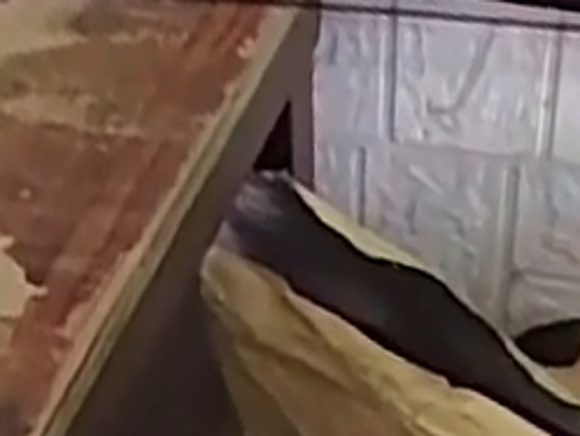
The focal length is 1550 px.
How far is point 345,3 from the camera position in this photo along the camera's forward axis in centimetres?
66.4

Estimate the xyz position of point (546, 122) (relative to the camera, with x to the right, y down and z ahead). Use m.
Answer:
(0.117, -0.043, 0.712)

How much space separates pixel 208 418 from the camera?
2.534 ft

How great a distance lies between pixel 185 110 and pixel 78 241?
0.266 ft

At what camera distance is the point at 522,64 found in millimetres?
679

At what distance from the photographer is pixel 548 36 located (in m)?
0.654

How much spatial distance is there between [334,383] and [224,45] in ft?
0.459

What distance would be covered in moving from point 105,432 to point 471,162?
23.2 cm

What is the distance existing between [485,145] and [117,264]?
25.9 centimetres

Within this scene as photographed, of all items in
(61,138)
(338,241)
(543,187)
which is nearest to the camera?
(61,138)

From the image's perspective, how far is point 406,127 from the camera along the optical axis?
2.424 feet

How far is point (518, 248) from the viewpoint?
769 millimetres

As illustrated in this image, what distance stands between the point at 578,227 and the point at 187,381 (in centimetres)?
20.3

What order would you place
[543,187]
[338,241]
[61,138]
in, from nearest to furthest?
[61,138] < [338,241] < [543,187]

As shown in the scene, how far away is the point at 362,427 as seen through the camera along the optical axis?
60.3 centimetres

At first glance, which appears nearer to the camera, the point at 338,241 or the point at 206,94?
the point at 206,94

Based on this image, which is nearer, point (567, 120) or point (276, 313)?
point (276, 313)

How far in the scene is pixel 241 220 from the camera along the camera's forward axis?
68.8cm

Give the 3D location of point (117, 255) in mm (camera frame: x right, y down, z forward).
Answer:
(-60, 13, 535)

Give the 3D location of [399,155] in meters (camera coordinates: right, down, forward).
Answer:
(0.053, -0.030, 0.749)

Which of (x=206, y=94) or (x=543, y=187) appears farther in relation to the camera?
(x=543, y=187)

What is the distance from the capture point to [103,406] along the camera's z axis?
779 mm

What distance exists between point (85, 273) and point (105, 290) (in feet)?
0.046
